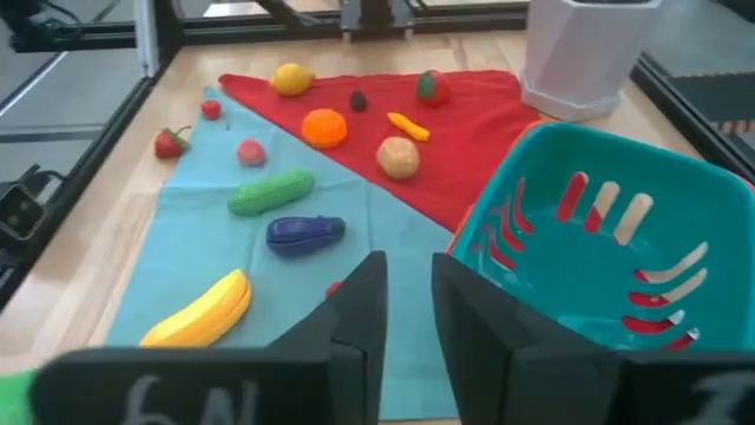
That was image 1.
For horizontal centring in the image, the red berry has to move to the right.
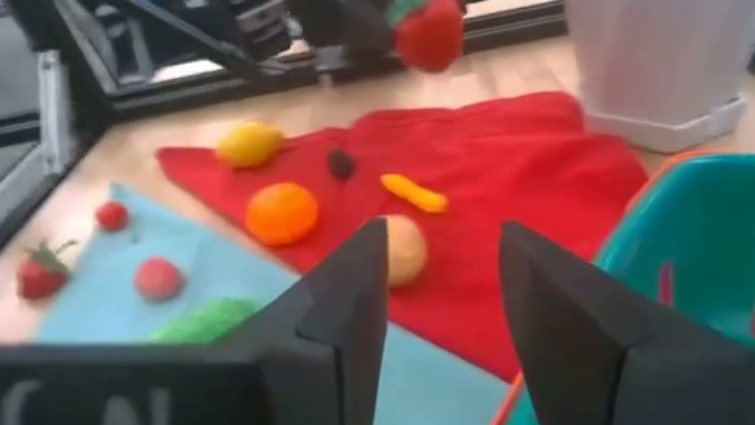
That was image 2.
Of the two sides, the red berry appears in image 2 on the left.
